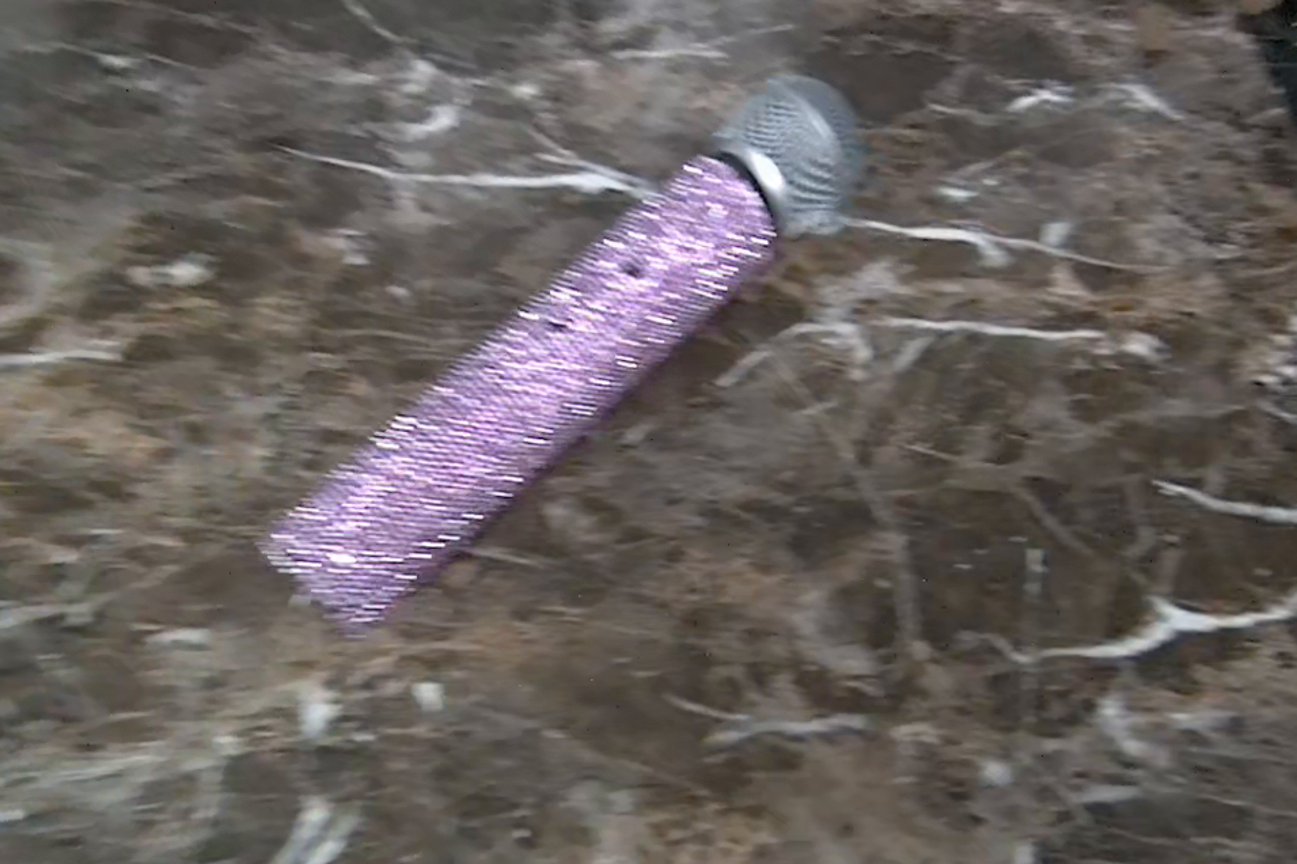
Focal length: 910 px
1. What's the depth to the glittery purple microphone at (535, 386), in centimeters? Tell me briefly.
Looking through the camera, the glittery purple microphone at (535, 386) is about 27 centimeters away.
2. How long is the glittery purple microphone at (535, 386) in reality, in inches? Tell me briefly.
Judging from the image, the glittery purple microphone at (535, 386) is about 9 inches long.
